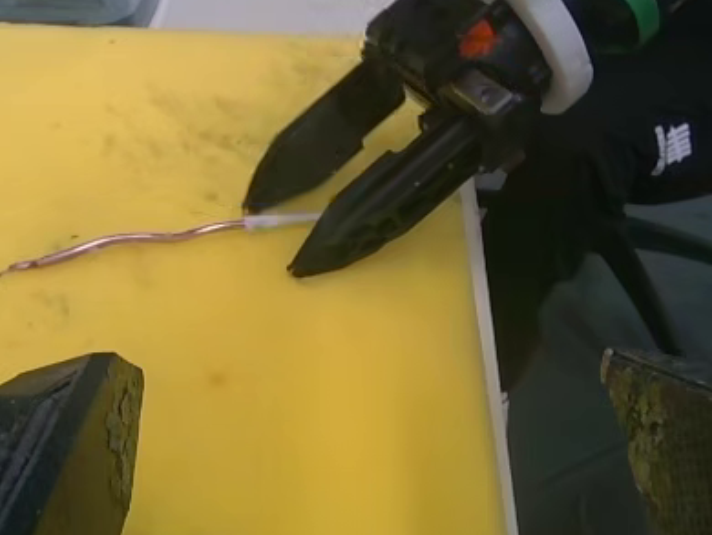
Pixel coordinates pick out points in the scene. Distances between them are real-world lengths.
(1) What's the spatial distance between the point at <95, 108> and the point at <280, 103>?
Solution: 8.4 cm.
(2) Which object has the greater depth, the point at <287, 265> or the point at <280, 103>?
Solution: The point at <280, 103>.
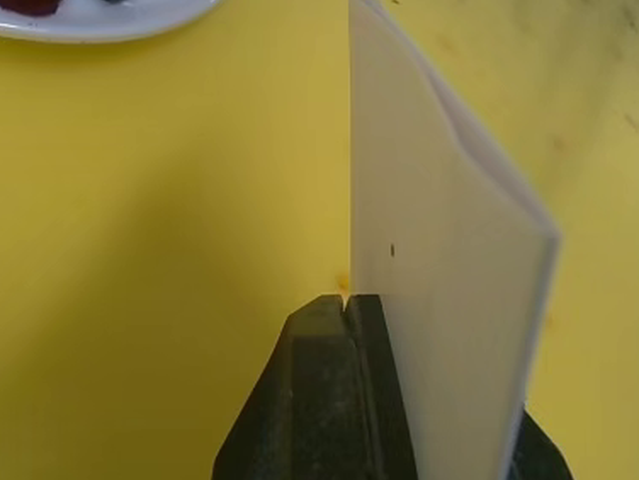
(3) What's the spatial distance between the point at <291, 269> and the point at <94, 271>?
Solution: 3.9 cm.
(4) Which object has the greater depth, the point at <446, 157> or the point at <94, 271>?
Solution: The point at <94, 271>.
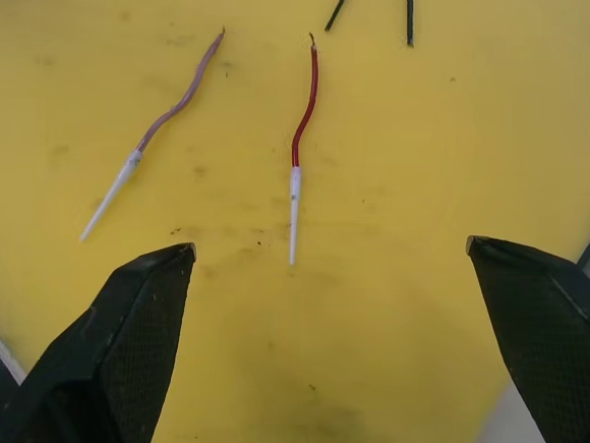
(5) What's the spatial distance between the point at <72, 387> and the point at <126, 165>?
Solution: 13.1 cm.
(6) Which object has the greater depth, the point at <162, 102> or the point at <72, 387>?
Solution: The point at <162, 102>.
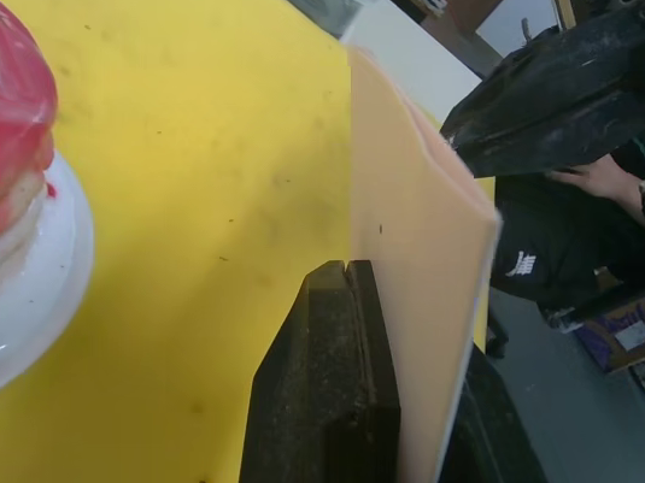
(7) What's the spatial distance between the point at <311, 157> and the point at <111, 300>?
Solution: 14.4 cm.
(8) Which object has the greater depth, the point at <614, 284> or the point at <21, 229>?
Solution: The point at <614, 284>.
